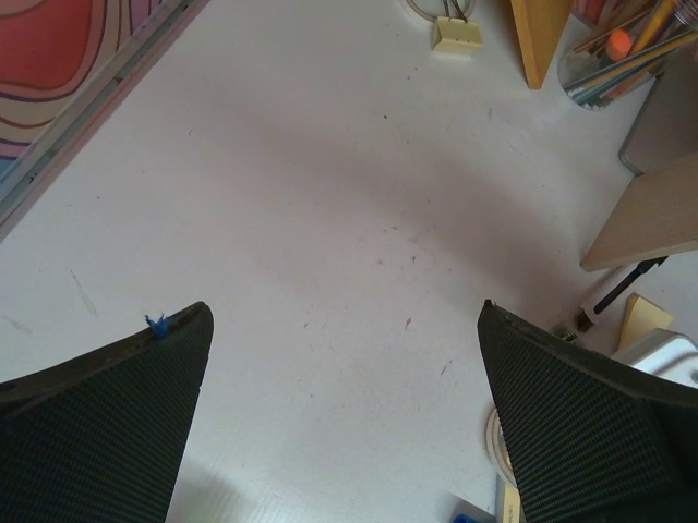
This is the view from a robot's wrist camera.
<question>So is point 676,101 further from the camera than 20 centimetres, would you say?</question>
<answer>Yes</answer>
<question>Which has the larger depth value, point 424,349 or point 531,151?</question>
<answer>Point 531,151</answer>
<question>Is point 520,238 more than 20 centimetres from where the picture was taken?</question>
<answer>Yes</answer>
